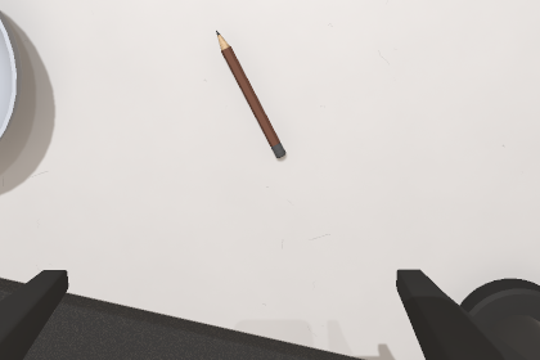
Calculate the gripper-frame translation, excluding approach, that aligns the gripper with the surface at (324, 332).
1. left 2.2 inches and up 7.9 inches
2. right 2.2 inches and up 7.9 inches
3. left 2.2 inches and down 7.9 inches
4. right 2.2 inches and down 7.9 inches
4. right 2.2 inches and down 7.9 inches
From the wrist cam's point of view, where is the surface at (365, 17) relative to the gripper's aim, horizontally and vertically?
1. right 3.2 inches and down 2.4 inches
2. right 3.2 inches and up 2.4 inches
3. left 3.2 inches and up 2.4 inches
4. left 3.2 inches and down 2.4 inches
2. right 3.2 inches and up 2.4 inches
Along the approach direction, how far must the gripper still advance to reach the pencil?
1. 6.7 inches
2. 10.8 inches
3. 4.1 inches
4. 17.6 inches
2. 10.8 inches
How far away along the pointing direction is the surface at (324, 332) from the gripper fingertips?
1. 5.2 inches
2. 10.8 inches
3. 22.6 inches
2. 10.8 inches
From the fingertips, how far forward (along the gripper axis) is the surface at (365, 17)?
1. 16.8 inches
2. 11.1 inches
2. 11.1 inches
